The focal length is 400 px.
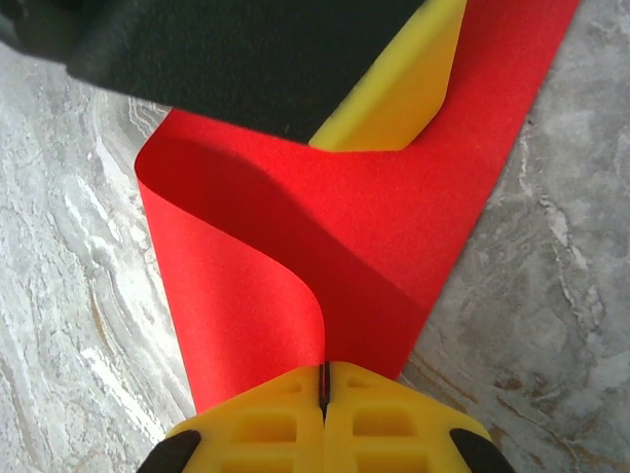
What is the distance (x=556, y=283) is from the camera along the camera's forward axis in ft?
0.285

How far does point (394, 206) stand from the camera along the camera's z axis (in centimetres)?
9.8

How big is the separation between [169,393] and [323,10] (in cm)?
12.0

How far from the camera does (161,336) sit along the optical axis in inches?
5.15

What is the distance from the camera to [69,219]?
15.0 cm

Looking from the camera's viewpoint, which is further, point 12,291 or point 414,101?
point 12,291

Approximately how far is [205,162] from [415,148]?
61mm

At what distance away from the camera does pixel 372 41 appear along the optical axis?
2.37 inches

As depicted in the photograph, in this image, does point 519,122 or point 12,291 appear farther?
point 12,291

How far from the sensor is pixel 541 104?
0.292 feet

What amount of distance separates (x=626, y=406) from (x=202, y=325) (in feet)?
0.333

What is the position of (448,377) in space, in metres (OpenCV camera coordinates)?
(0.032, 0.034, 0.095)

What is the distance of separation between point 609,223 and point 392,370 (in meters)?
0.058

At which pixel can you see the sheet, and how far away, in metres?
(401,245), 0.097 metres

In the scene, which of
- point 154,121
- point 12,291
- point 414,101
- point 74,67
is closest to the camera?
point 74,67

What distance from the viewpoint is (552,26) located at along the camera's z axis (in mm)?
87

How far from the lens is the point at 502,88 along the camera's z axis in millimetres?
90

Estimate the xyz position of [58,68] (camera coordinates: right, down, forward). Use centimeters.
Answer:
(-10.0, -6.6, 15.6)
